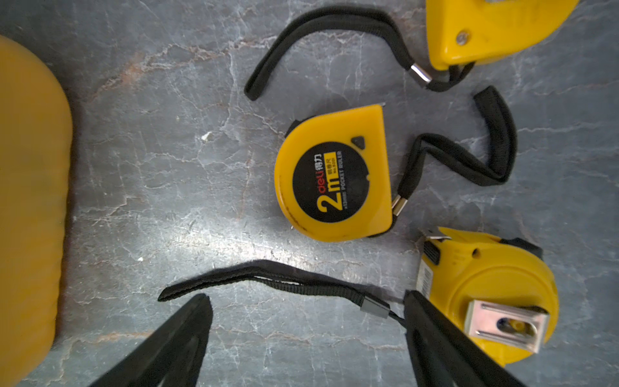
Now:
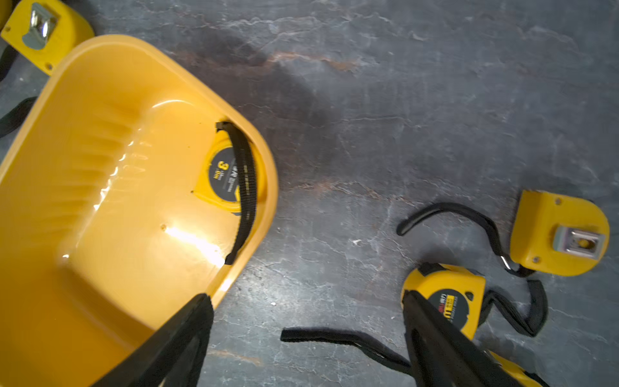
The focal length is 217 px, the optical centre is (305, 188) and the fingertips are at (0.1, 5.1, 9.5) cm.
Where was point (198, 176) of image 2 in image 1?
out of view
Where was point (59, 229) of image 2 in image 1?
out of view
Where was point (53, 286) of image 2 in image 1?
out of view
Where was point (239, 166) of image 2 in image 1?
out of view
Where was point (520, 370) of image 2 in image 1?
[493, 239]
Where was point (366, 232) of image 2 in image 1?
[213, 116]
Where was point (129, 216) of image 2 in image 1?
out of view
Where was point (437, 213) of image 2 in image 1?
[298, 40]
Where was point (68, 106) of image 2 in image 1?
out of view
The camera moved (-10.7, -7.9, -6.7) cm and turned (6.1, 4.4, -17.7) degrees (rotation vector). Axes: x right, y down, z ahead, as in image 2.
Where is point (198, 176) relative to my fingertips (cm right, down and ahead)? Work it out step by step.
In image 1: out of view, so can't triangulate
Estimated depth ~ 17.8 cm
Right of the camera = (x - centre x) * depth / focal length = (198 - 305) * 17.8 / 217 = -8.8 cm
Down from the camera = (y - centre y) * depth / focal length = (176 - 188) * 17.8 / 217 = -1.0 cm
From the fingertips = (right, down, depth) - fingertips = (-8.8, -1.0, 17.8) - (0.1, 5.1, 9.5) = (-8.9, -6.1, 8.3) cm
If I closed now, would that point be between the fingertips? no
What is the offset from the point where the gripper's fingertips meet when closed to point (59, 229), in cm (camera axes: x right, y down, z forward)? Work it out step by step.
In image 1: out of view, so can't triangulate
Estimated depth ~ 19.4 cm
Right of the camera ~ -22.1 cm
Down from the camera ~ 3.5 cm
From the fingertips = (right, down, depth) - fingertips = (-22.1, 3.5, 19.4) - (0.1, 5.1, 9.5) = (-22.2, -1.6, 9.9) cm
If I closed now, would that point be between the fingertips? no
